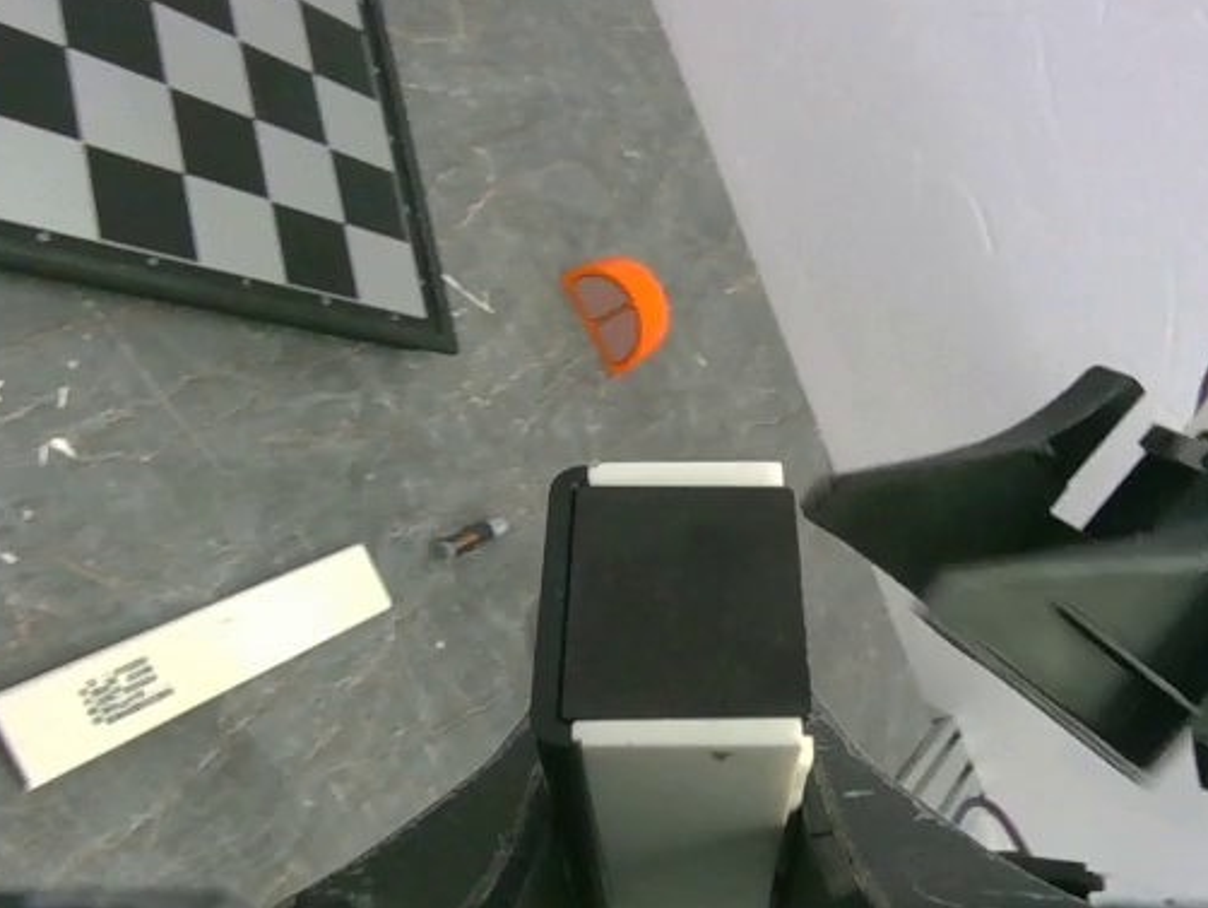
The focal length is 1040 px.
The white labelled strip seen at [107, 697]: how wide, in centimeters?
About 2.8 centimeters.

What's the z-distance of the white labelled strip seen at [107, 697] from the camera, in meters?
The camera is 0.313 meters from the white labelled strip seen at [107, 697].

